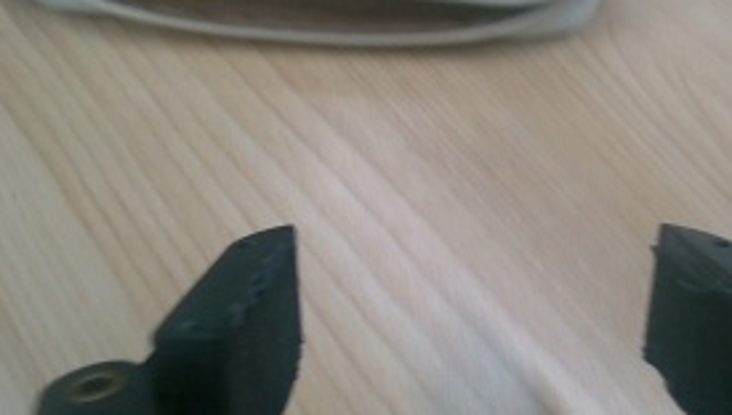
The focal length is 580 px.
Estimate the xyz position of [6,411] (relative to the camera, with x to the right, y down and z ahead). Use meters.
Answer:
(-0.084, 0.048, 0.143)

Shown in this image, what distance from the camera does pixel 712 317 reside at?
7.6 centimetres

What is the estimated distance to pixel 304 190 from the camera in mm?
170

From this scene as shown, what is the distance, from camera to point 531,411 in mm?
133

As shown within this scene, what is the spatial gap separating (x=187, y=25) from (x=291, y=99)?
0.144 ft

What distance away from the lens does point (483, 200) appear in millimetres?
164

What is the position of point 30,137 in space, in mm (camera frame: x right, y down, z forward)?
(-100, -21, 186)

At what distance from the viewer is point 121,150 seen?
0.181 metres

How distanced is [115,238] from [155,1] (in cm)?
8.4

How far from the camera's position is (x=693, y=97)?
17.8 cm

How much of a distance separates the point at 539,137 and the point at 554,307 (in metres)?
0.056

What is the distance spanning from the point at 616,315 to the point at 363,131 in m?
0.090

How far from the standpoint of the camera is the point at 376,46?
19.7cm

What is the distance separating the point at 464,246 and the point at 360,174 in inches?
1.48

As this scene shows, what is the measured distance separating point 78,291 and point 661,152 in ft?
0.555

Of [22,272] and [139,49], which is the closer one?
[22,272]

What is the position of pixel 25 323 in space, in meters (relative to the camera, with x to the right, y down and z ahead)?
(-0.086, 0.030, 0.155)

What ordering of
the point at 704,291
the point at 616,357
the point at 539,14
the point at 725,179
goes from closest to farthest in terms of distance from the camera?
the point at 704,291
the point at 616,357
the point at 725,179
the point at 539,14

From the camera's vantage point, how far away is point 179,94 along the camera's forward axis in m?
0.192

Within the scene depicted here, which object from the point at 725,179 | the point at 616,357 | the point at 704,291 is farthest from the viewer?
the point at 725,179

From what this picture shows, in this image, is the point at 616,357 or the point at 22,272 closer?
the point at 616,357

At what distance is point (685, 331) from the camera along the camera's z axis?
0.272ft

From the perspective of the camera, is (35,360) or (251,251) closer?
(251,251)
